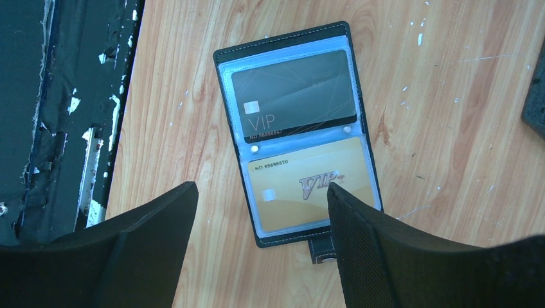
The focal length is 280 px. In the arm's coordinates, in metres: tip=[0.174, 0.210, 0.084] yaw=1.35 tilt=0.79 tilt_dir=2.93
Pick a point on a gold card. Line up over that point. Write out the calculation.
Gold card: at (292, 176)
Where the gripper would land: (262, 173)
Error right in the image ≈ 0.023 m
Error up in the image ≈ -0.002 m
Image right, in the arm's axes = (cos(yaw), sin(yaw)) = (cos(1.35), sin(1.35)) = (0.219, 0.976)
Image up, in the arm's axes = (-sin(yaw), cos(yaw)) = (-0.976, 0.219)
Move = error right × image right + error up × image up = 0.023 × (0.219, 0.976) + (-0.002) × (-0.976, 0.219) = (0.007, 0.022) m
Target = tip + move = (0.174, 0.210) + (0.007, 0.022) = (0.181, 0.232) m
Distance to move = √(0.007² + 0.022²) = 0.023 m
Lined up already (within 0.02 m)? 0.023 ≥ 0.02, so no
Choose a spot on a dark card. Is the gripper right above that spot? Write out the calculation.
Dark card: at (294, 95)
Where the gripper would land: (262, 173)
Error right in the image ≈ 0.023 m
Error up in the image ≈ 0.057 m
Image right, in the arm's axes = (cos(yaw), sin(yaw)) = (cos(1.35), sin(1.35)) = (0.219, 0.976)
Image up, in the arm's axes = (-sin(yaw), cos(yaw)) = (-0.976, 0.219)
Move = error right × image right + error up × image up = 0.023 × (0.219, 0.976) + 0.057 × (-0.976, 0.219) = (-0.051, 0.035) m
Target = tip + move = (0.174, 0.210) + (-0.051, 0.035) = (0.123, 0.245) m
Distance to move = √((-0.051)² + 0.035²) = 0.062 m
Lined up (within 0.02 m)? 0.062 ≥ 0.02, so no
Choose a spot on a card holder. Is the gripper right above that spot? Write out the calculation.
Card holder: at (288, 78)
Where the gripper would land: (262, 173)
Error right in the image ≈ 0.019 m
Error up in the image ≈ 0.070 m
Image right, in the arm's axes = (cos(yaw), sin(yaw)) = (cos(1.35), sin(1.35)) = (0.219, 0.976)
Image up, in the arm's axes = (-sin(yaw), cos(yaw)) = (-0.976, 0.219)
Move = error right × image right + error up × image up = 0.019 × (0.219, 0.976) + 0.070 × (-0.976, 0.219) = (-0.064, 0.034) m
Target = tip + move = (0.174, 0.210) + (-0.064, 0.034) = (0.110, 0.244) m
Distance to move = √((-0.064)² + 0.034²) = 0.072 m
Lined up (within 0.02 m)? 0.072 ≥ 0.02, so no
